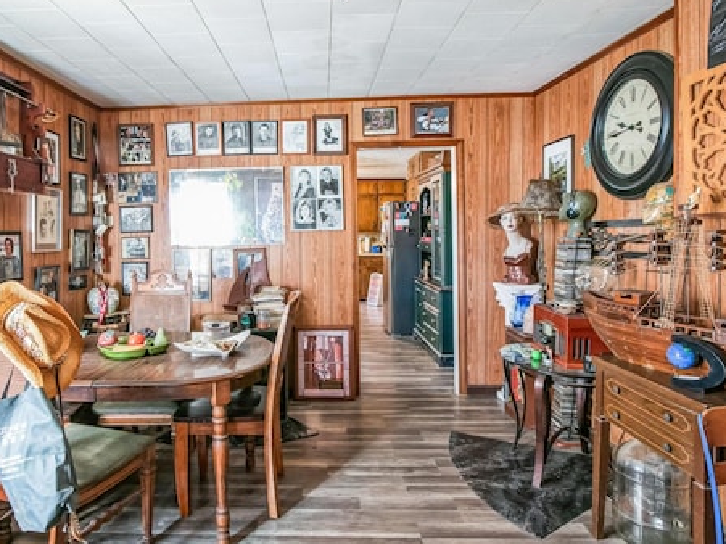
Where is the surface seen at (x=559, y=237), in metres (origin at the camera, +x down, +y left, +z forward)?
(-0.28, -1.50, 3.82)

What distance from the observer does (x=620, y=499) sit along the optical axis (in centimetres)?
244

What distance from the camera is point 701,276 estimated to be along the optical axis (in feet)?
7.92

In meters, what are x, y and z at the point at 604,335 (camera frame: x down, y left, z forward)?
(0.29, -1.14, 2.39)

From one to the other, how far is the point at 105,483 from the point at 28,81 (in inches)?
109

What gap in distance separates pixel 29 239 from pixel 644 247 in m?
3.98

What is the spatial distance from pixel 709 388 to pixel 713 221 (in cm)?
89

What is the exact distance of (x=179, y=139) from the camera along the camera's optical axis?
4.09 metres

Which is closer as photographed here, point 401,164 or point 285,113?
point 285,113

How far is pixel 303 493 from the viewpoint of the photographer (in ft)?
8.85

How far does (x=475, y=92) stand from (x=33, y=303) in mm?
3621

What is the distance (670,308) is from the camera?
2297mm

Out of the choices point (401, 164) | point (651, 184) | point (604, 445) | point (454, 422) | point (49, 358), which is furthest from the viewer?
point (401, 164)

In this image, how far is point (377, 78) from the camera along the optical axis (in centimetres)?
358

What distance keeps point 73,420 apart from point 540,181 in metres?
3.41

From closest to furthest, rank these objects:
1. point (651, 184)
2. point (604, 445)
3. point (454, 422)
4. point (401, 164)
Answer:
point (604, 445), point (651, 184), point (454, 422), point (401, 164)

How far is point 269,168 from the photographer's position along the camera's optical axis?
4.14 meters

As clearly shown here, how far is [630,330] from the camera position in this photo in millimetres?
2219

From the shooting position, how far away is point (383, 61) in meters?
3.24

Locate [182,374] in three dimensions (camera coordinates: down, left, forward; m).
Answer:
(0.47, 0.84, 2.19)

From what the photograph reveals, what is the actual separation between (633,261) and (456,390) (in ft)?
6.38

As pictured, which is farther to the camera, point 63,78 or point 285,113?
point 285,113

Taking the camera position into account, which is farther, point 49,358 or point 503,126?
point 503,126
